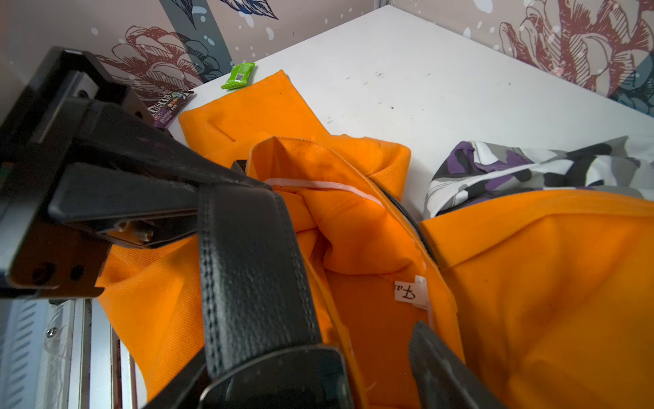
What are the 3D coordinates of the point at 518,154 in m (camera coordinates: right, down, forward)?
(0.250, -0.057, 0.297)

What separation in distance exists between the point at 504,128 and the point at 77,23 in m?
0.748

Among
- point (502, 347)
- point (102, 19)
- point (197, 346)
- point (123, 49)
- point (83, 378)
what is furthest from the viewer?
point (123, 49)

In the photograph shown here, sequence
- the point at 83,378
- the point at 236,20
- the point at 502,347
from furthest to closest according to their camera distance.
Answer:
the point at 236,20, the point at 83,378, the point at 502,347

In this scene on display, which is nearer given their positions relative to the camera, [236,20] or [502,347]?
[502,347]

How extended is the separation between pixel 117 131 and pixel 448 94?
451 mm

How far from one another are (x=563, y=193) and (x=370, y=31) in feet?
1.745

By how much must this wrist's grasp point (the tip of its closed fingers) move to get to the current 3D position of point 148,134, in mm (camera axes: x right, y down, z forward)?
(-79, -79, 6)

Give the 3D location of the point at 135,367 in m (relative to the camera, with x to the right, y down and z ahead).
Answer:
(-0.195, 0.159, 0.236)

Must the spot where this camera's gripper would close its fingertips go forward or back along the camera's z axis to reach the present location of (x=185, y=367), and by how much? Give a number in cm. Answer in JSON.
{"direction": "back", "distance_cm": 2.6}

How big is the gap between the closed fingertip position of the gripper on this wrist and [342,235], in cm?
12.2

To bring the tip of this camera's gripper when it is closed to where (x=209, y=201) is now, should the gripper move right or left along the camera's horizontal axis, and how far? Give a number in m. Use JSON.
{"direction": "left", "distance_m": 0.046}

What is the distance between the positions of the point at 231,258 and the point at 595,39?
1.993 feet

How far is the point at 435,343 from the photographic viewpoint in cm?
7.9

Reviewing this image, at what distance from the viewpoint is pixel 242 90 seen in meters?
0.471

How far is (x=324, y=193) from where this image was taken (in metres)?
0.215

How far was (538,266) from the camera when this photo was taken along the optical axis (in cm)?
16.9

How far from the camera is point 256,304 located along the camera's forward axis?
0.070 m

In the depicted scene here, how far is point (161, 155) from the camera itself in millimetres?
101

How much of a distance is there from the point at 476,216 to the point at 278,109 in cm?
35.5

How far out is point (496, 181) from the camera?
0.699 ft

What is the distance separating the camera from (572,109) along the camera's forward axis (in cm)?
34.8

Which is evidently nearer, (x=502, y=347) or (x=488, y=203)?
(x=502, y=347)

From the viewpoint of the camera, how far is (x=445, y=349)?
76 millimetres

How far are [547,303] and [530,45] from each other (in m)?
0.501

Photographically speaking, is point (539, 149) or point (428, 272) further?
point (539, 149)

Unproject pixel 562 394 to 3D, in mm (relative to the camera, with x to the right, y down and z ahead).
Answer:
(134, 101, 129)
